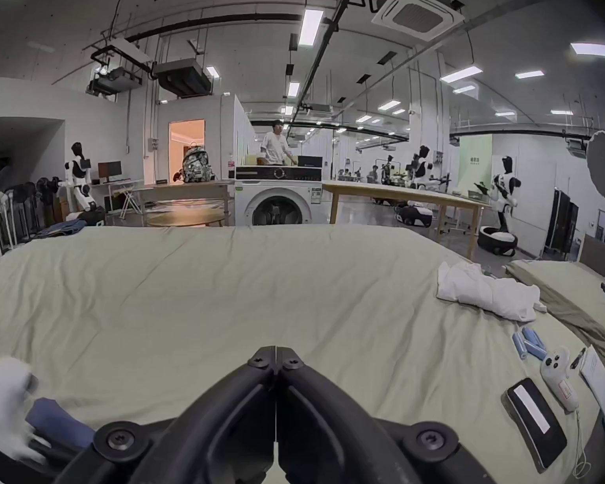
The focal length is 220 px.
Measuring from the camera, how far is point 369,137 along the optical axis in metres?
7.14

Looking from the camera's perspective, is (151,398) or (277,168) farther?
(277,168)

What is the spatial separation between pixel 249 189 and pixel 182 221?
656mm

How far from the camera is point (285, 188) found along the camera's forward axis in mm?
1454

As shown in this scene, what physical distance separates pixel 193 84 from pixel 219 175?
2679 mm

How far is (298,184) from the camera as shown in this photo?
1.46 metres

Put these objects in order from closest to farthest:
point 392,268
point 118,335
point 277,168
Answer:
point 118,335, point 392,268, point 277,168

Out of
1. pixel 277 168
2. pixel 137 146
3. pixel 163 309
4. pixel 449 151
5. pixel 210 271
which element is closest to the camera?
pixel 163 309

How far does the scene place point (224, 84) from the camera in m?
6.79

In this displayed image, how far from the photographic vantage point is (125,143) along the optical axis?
4.39 m

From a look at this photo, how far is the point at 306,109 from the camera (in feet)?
23.77

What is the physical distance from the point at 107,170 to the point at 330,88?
26.607 ft

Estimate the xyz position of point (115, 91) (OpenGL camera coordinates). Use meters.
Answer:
(-4.811, 4.171, -3.628)

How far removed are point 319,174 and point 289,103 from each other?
7464 millimetres

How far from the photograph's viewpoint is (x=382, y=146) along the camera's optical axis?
7090 mm

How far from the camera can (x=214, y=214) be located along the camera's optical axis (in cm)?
183.1

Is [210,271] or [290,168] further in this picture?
[290,168]

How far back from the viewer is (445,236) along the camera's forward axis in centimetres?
357.8

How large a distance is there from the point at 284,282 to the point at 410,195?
146.3 centimetres

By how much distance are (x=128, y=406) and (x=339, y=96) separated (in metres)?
9.67

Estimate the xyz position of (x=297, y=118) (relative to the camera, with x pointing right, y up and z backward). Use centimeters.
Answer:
(-8.7, 454.7, -746.4)

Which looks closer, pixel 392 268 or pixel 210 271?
pixel 210 271

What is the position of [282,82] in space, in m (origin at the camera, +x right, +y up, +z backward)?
(-0.582, 5.909, -6.935)
